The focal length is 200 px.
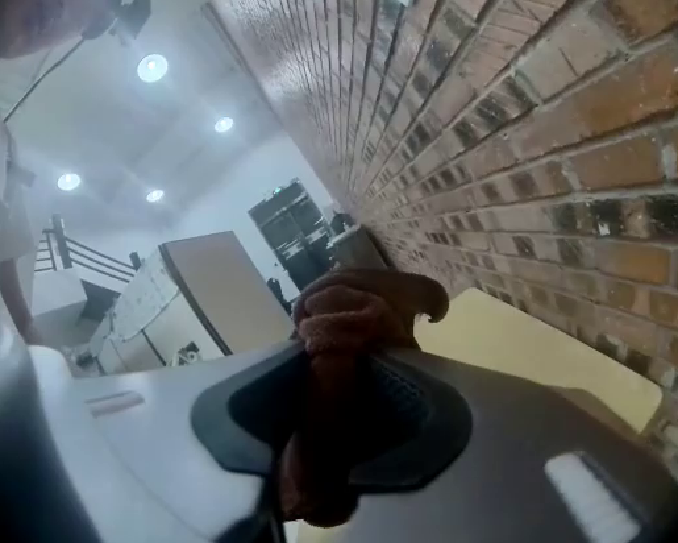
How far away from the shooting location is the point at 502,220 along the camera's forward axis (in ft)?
1.049

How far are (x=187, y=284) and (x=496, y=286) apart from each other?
71.82 inches

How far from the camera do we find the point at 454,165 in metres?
0.346

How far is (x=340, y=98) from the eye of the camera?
0.580 m

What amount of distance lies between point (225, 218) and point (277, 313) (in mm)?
4490

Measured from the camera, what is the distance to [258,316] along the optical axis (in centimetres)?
191.0

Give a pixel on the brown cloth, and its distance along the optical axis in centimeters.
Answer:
[354,309], 10.0 centimeters

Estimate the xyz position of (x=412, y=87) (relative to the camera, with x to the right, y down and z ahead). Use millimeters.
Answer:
(149, -353, 278)

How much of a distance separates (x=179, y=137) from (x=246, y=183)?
2.228m

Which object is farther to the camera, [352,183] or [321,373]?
[352,183]

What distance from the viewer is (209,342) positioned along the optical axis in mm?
1386

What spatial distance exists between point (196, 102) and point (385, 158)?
5460 millimetres

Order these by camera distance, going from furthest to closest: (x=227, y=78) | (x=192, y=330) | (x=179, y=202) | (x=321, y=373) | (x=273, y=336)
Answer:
(x=179, y=202)
(x=227, y=78)
(x=273, y=336)
(x=192, y=330)
(x=321, y=373)

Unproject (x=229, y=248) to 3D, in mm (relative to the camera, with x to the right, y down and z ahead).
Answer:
(-1176, -226, 1963)

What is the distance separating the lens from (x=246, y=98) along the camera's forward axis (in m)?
3.595

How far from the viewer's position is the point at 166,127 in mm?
3020

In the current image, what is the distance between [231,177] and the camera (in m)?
4.846

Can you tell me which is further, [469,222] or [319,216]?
[319,216]
